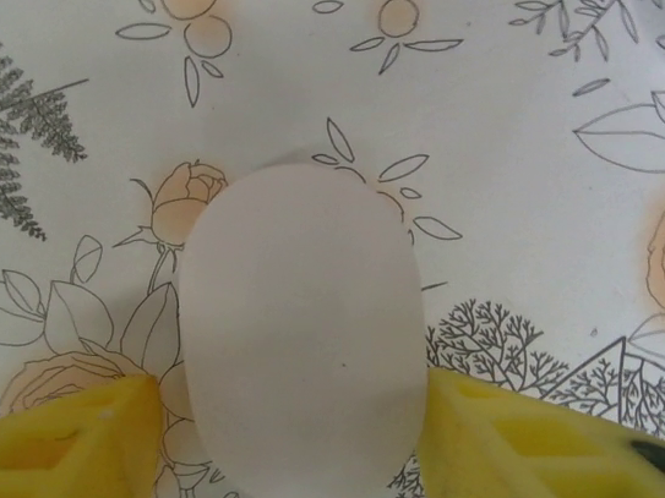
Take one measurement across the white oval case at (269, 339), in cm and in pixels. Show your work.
Real size ≈ 4.0 cm
Edge pixels: (181, 348), (424, 325)
Size in pixels = √((424 - 181)² + (348 - 325)²) = 244 px
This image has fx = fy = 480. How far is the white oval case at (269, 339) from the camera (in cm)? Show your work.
Distance = focal length × real size / size in pixels = 480 × 4.0 / 244 = 7.9 cm
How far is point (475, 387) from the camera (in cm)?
7.8
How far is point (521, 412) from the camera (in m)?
0.069
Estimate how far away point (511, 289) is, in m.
0.101
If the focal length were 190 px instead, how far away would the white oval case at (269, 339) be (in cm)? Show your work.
Distance = focal length × real size / size in pixels = 190 × 4.0 / 244 = 3.1 cm
